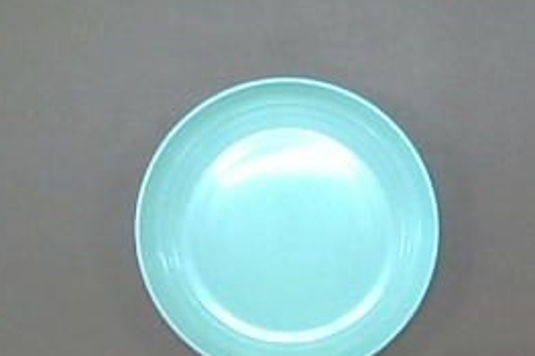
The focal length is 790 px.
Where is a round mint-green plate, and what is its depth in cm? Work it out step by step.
Pixel: (285, 228)
Opposite edges: (135, 229), (438, 229)
Apparent size = 438 - 135 = 303 px
True size ≈ 19.6 cm
Distance = focal length × true size / apparent size = 790 × 19.6 / 303 = 51.1 cm
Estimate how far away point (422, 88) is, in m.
0.53
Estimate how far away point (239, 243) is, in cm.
53.1
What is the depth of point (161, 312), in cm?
51.5
